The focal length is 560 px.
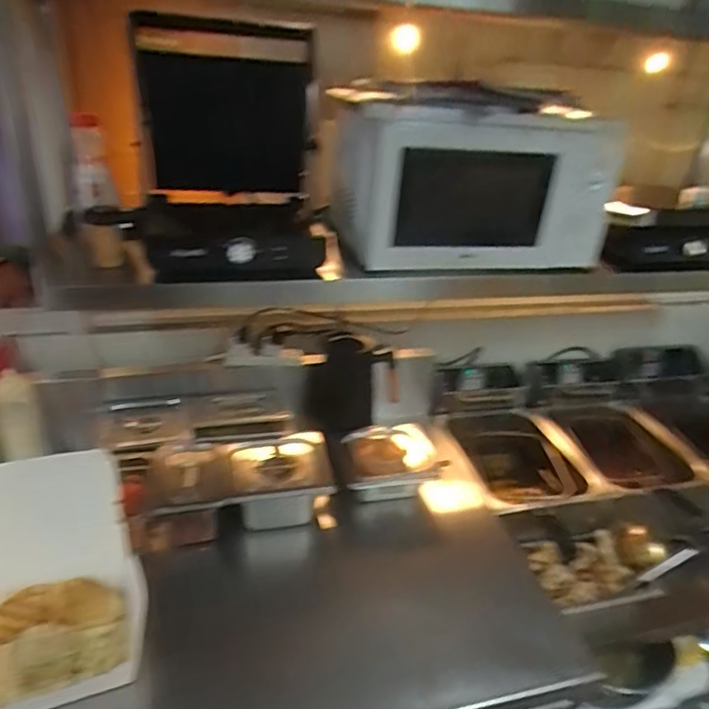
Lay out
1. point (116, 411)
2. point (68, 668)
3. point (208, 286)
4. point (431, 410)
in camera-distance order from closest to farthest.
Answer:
point (68, 668) → point (208, 286) → point (116, 411) → point (431, 410)

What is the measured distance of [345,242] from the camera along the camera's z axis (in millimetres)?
965

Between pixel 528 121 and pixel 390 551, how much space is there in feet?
2.49

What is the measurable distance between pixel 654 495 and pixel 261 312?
0.91 meters

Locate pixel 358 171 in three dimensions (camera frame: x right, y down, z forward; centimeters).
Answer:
(0.6, -29.8, 92.3)

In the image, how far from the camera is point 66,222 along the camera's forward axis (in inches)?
36.96

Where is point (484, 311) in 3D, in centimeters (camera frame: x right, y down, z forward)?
(30.7, -10.2, 133.7)

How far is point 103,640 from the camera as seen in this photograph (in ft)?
2.43

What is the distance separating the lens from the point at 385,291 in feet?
3.28

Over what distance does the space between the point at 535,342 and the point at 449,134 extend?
763mm

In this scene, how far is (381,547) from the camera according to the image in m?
1.01

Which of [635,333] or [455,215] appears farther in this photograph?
[635,333]

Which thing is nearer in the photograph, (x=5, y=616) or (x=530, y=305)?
(x=5, y=616)

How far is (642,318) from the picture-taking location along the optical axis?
1.61 meters

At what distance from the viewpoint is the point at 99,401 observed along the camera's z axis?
3.642ft

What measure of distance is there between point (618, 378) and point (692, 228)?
1.627 ft

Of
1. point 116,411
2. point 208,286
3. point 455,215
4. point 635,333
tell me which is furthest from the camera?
point 635,333

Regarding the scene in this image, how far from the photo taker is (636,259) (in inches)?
41.92

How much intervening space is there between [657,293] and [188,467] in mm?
1316

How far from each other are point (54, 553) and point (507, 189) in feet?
2.87

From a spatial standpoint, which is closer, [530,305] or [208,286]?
[208,286]

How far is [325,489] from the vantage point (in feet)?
3.05

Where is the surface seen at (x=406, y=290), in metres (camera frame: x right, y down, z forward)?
(0.094, -0.115, 1.015)
